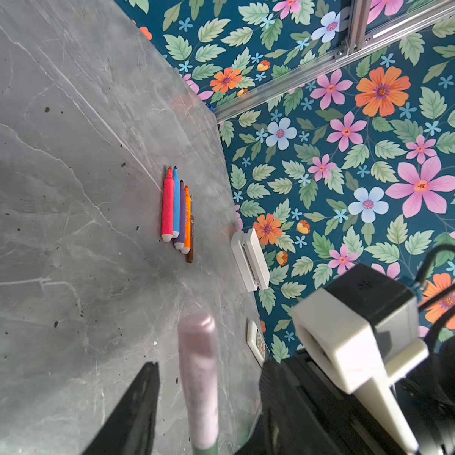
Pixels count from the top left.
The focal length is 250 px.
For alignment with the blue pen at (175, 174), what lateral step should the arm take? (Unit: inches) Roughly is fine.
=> The lateral offset of the blue pen at (175, 174) from the gripper fingertips is 2 inches to the left.
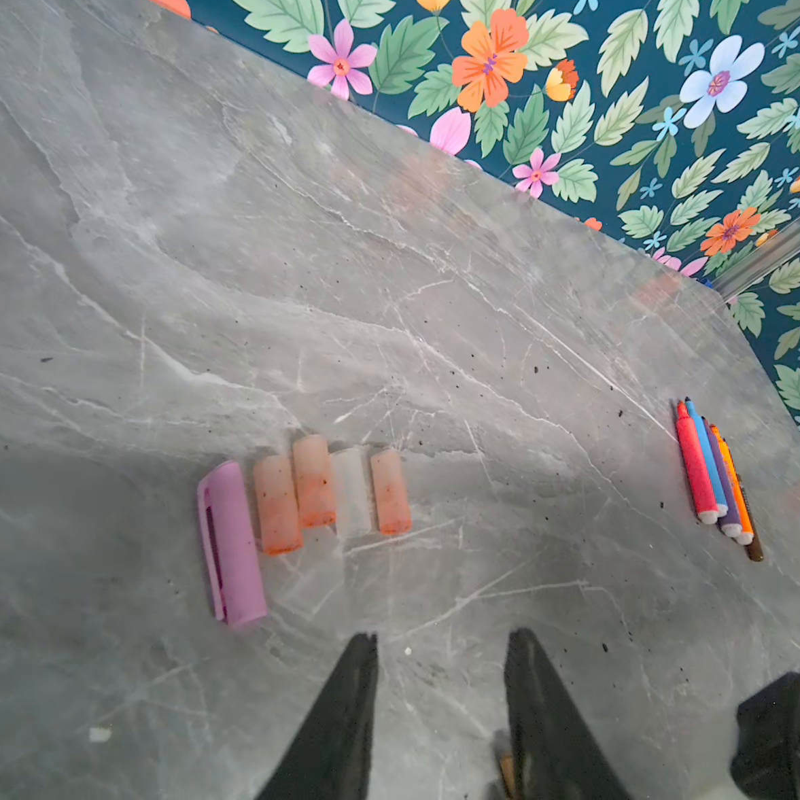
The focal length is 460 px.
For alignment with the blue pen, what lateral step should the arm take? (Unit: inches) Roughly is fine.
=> The lateral offset of the blue pen from the gripper fingertips is 10 inches to the right.
